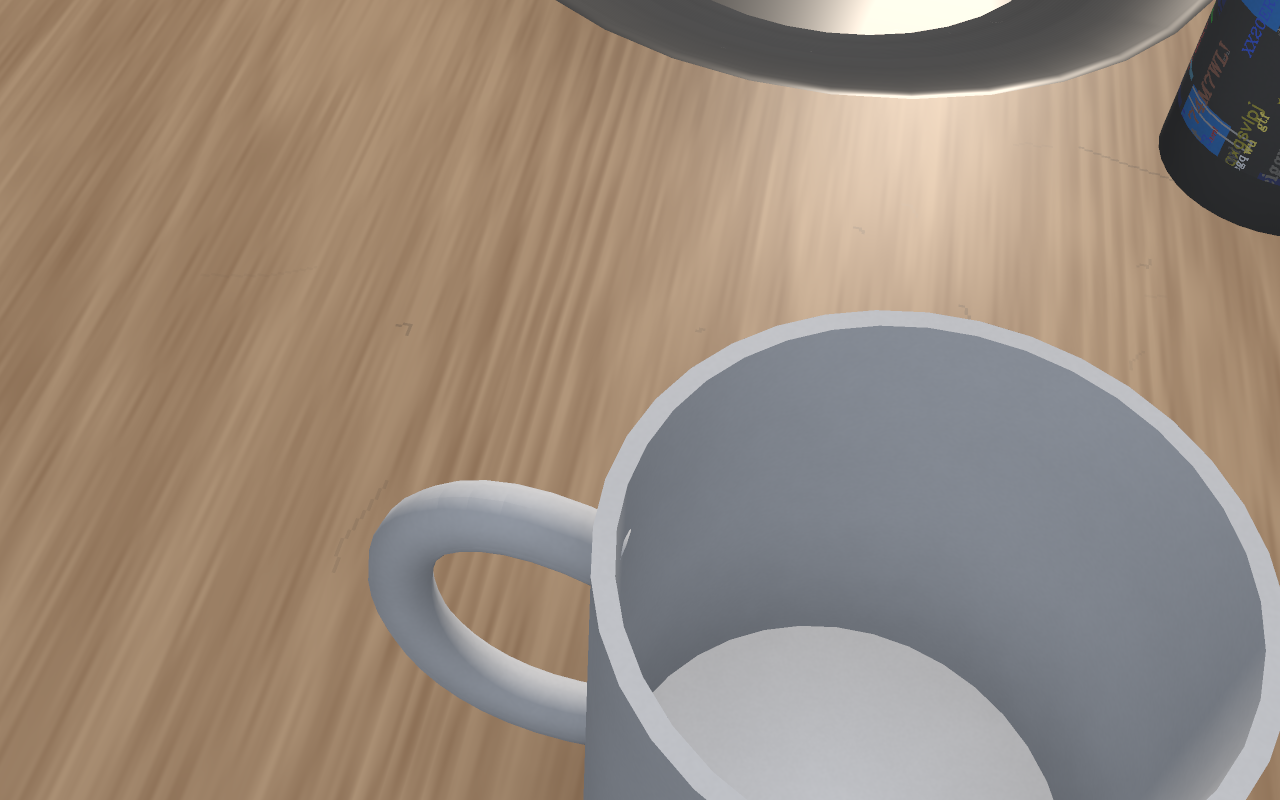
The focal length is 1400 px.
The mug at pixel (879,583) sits 25.1 centimetres from the camera.
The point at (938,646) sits 25.7 centimetres from the camera.
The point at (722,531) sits 22.8 centimetres from the camera.
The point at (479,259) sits 32.7 centimetres from the camera.
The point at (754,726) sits 25.1 centimetres from the camera.
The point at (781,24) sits 38.3 centimetres from the camera.
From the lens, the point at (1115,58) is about 35.2 centimetres away.
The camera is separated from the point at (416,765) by 24.8 centimetres.
